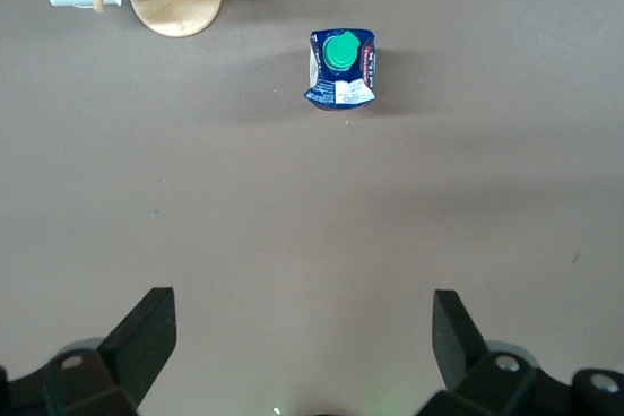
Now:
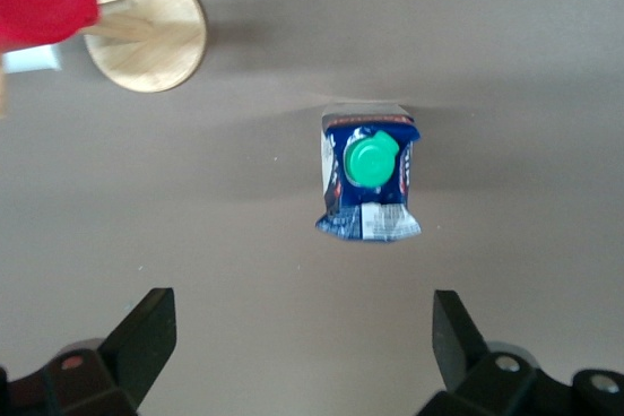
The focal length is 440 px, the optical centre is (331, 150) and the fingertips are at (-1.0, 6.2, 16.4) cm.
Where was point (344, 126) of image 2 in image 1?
[323, 30]
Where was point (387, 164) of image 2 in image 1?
[352, 53]
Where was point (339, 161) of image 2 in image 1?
[320, 51]
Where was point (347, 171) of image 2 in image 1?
[325, 57]
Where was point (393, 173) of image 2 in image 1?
[356, 60]
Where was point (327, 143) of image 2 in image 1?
[312, 40]
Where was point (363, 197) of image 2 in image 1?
[336, 76]
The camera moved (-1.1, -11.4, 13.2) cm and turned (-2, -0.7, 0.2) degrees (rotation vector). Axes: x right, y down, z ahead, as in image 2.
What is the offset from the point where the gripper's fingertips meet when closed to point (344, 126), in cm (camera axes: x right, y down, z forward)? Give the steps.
Match in image 1: (323, 30)
Lens distortion: small
With the camera's turn undone = (323, 30) rotated by (2, 0.7, -0.2) degrees = (328, 13)
Disparity in y = 13 - 126 = -113 px
Pixels from centre = 13 - 150 = -137 px
Depth = (focal length · move down - pixels from centre · move ahead) / disparity = (440 · (-11.4) - (-137) · 13.2) / (-113) = (-5016 - (-1808.4)) / (-113) = -3207.6 / (-113) = 28.4 cm
Right of the camera = (x - centre x) · depth / focal length = (344 - 331) · 28.4 / 440 = 0.8 cm
Down from the camera = (y - centre y) · depth / focal length = (126 - 150) · 28.4 / 440 = -1.5 cm
From the fingertips = (right, down, depth) - fingertips = (0.8, -1.5, 28.4) - (-1.0, 6.2, 16.4) = (1.8, -7.7, 12.0) cm
Would the fingertips close on that exact spot? no
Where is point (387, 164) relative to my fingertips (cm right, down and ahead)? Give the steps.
Match in image 1: (352, 53)
Lens distortion: small
With the camera's turn undone = (352, 53) rotated by (2, 0.7, -0.2) degrees = (357, 37)
Disparity in y = 37 - 164 = -127 px
Pixels from centre = 37 - 150 = -113 px
Depth = (focal length · move down - pixels from centre · move ahead) / disparity = (440 · (-11.4) - (-113) · 13.2) / (-127) = (-5016 - (-1491.6)) / (-127) = -3524.4 / (-127) = 27.8 cm
Right of the camera = (x - centre x) · depth / focal length = (387 - 331) · 27.8 / 440 = 3.5 cm
Down from the camera = (y - centre y) · depth / focal length = (164 - 150) · 27.8 / 440 = 0.9 cm
From the fingertips = (right, down, depth) - fingertips = (3.5, 0.9, 27.8) - (-1.0, 6.2, 16.4) = (4.5, -5.3, 11.4) cm
Would the fingertips close on that exact spot? no
